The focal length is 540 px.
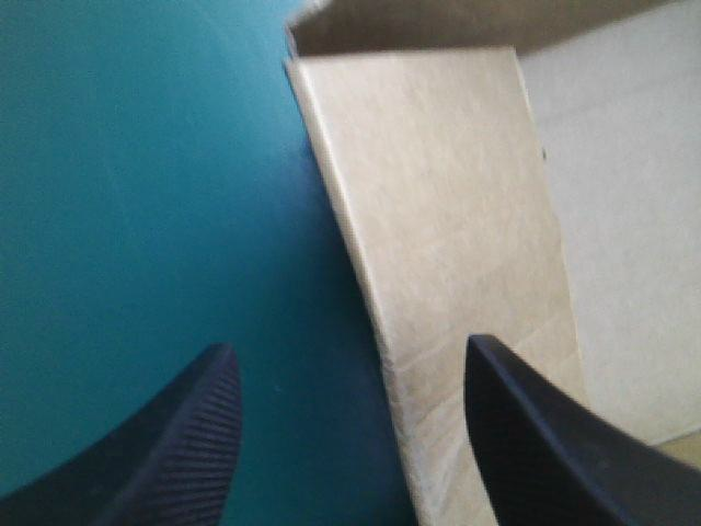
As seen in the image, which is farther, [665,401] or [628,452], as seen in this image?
[665,401]

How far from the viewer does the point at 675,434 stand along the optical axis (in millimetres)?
251

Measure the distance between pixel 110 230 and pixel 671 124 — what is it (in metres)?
0.258

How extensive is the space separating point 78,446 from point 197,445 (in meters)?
0.193

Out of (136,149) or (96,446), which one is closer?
(96,446)

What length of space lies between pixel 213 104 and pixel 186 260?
0.071m

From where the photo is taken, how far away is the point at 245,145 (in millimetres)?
245

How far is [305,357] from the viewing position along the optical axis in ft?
0.817

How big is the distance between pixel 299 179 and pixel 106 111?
9.0cm

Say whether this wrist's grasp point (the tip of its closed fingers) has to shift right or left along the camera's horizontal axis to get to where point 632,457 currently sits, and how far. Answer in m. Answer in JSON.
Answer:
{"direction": "right", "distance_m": 0.035}

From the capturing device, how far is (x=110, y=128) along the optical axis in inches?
9.56

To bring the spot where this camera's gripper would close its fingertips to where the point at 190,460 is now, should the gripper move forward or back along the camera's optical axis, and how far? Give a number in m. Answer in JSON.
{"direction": "back", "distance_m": 0.032}

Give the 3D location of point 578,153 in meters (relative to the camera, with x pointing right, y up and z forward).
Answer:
(0.105, 0.037, 0.247)

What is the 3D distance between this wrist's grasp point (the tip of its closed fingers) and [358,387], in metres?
0.136

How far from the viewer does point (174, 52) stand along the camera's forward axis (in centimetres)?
24.1

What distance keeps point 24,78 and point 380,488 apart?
0.244 m

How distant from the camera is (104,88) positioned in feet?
0.793

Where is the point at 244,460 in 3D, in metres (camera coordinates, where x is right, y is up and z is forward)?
(-0.046, -0.103, 0.250)

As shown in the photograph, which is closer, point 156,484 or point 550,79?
point 156,484

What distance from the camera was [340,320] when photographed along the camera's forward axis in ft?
0.817

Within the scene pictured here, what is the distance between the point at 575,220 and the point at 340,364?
12.6 cm

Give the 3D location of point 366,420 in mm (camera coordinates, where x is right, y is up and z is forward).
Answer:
(9, -85, 250)

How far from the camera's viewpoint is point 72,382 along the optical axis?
24.7 cm

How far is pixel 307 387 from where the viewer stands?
249 mm

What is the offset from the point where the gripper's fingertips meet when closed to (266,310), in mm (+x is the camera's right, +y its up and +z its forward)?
(-38, -3, 128)
